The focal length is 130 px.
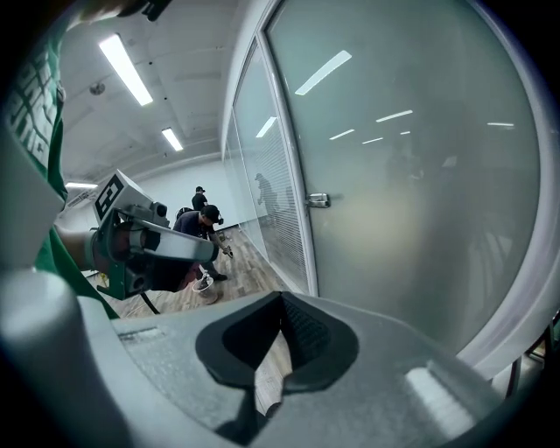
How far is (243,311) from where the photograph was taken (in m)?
0.074

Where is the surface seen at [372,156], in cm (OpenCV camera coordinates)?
(29.1, -22.0, 35.1)

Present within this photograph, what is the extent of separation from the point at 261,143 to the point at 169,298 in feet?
7.827

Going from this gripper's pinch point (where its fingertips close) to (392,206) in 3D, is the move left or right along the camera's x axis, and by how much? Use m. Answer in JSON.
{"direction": "right", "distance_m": 0.356}

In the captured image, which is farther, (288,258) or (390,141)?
(288,258)

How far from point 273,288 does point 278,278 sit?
7.13 inches

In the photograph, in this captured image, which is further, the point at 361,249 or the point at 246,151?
the point at 246,151

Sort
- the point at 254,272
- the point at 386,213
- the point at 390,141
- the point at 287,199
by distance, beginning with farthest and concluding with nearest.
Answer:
the point at 254,272, the point at 287,199, the point at 386,213, the point at 390,141

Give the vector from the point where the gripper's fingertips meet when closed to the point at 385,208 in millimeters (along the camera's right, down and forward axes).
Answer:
(347, -105, 263)

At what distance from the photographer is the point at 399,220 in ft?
1.102

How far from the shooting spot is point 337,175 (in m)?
0.510

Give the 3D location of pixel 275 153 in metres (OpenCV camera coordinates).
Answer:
(-0.044, -0.487, 0.847)

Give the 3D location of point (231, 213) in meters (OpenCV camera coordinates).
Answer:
(-1.854, -0.421, 4.713)

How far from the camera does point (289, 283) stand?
1483 millimetres

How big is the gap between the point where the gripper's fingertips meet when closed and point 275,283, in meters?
1.644

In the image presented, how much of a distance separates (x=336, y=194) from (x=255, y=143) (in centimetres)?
94.3

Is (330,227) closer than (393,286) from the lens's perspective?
No

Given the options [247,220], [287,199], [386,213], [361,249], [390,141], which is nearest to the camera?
[390,141]

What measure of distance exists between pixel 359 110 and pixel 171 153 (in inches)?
195.12

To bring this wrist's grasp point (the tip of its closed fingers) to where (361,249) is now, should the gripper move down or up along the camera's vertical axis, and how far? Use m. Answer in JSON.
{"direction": "down", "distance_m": 0.054}

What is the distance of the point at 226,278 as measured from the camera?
6.102 ft

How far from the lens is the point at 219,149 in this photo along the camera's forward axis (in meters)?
3.840

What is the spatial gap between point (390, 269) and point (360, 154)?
16.93 inches

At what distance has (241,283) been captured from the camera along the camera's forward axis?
1.716 metres

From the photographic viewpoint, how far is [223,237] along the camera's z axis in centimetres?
363.3

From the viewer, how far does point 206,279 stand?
142.0 cm

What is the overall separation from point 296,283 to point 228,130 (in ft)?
8.519
